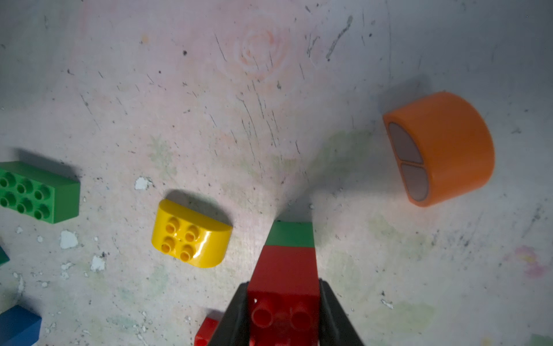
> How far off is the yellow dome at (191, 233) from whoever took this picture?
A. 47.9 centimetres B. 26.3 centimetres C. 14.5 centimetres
C
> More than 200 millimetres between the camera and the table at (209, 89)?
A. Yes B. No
B
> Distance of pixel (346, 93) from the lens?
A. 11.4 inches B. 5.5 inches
B
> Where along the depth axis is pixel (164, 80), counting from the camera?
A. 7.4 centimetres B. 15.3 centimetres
B
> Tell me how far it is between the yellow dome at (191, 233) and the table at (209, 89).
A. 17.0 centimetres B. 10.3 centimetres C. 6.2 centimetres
B
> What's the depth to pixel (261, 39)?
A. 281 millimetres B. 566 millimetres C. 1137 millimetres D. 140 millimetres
D
